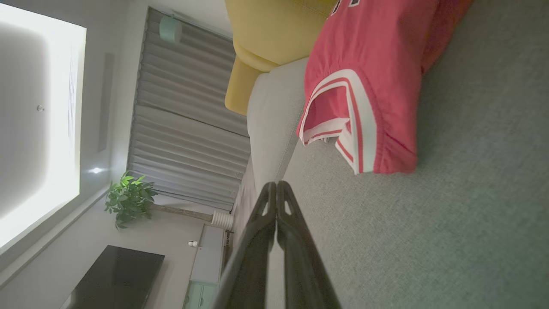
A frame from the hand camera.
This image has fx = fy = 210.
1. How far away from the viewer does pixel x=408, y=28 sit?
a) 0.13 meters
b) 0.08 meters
a
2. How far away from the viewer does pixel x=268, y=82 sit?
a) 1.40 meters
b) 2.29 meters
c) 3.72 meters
a
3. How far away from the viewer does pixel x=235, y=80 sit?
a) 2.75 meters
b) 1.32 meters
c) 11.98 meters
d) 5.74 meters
a
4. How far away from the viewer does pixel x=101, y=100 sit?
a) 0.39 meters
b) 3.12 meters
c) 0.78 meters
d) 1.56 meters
b
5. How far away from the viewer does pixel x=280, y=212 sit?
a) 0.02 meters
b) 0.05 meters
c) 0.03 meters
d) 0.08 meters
d
